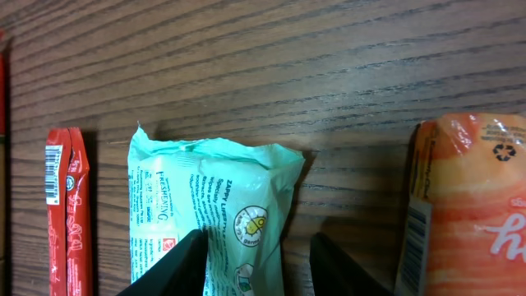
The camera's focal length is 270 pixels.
Is the pasta package at (463, 259) less than 1.9 inches away from the gripper tips or not?
no
the teal packet at (212, 184) less than 0.62 inches from the end effector fingertips
no
